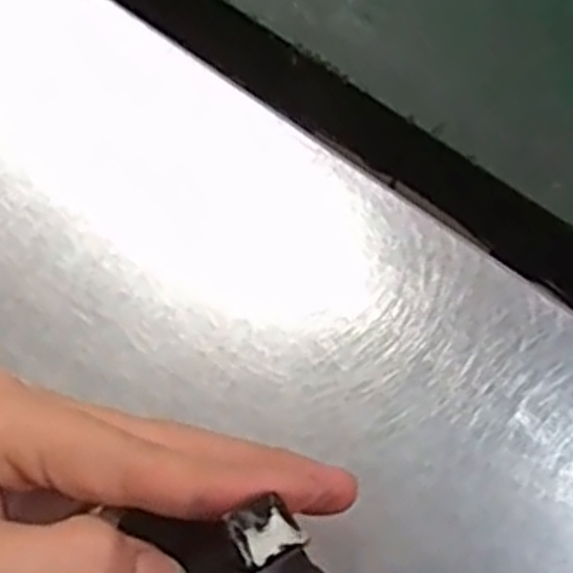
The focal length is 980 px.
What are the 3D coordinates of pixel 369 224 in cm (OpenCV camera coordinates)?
(3.4, -2.5, 40.2)

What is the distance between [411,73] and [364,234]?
8.7 centimetres

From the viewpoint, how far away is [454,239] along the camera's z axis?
400 mm

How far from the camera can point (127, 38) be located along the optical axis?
1.435ft

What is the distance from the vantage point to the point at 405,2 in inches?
17.95

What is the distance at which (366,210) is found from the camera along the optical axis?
40.4cm

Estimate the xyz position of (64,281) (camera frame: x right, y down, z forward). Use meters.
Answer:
(-0.088, -0.002, 0.404)

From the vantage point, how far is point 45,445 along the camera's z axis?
246mm

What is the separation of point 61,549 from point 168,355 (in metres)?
0.160

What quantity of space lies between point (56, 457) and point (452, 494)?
168 millimetres

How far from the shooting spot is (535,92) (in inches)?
17.12

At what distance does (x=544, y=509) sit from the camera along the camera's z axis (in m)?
0.354

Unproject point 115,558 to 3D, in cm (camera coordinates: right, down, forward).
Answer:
(-4.1, 6.6, 23.8)

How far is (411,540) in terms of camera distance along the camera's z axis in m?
0.356

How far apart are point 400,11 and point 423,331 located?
0.525 ft

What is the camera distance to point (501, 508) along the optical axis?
356mm

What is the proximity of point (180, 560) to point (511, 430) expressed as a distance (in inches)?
6.18
